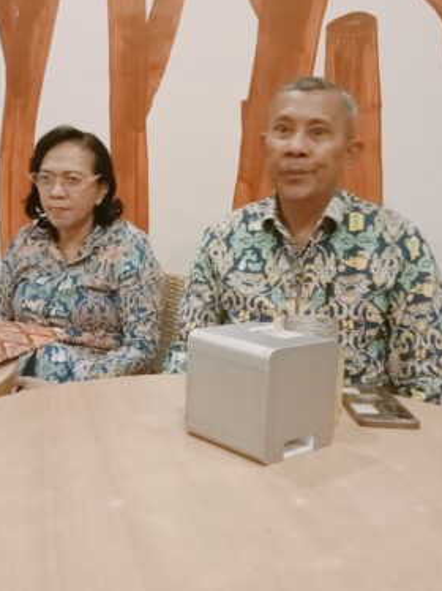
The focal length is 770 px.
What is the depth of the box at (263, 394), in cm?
90.9
